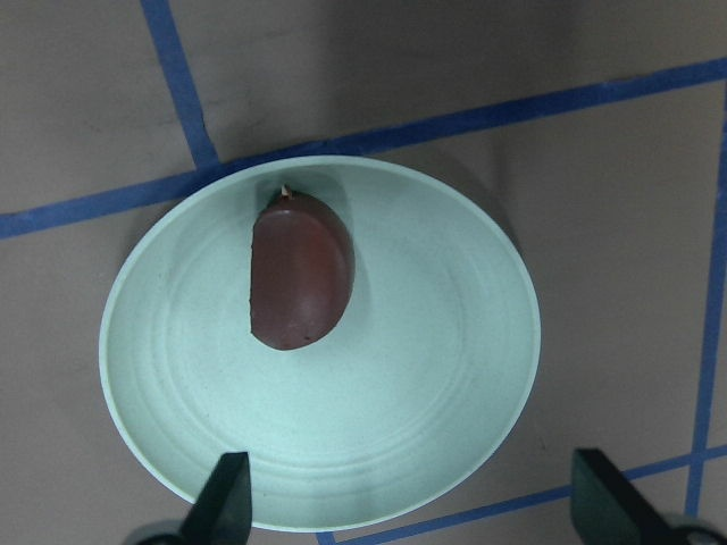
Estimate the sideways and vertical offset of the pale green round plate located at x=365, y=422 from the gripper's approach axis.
You'd move 14 mm left and 37 mm down.
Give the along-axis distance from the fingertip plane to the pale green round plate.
The pale green round plate is 121 mm ahead.
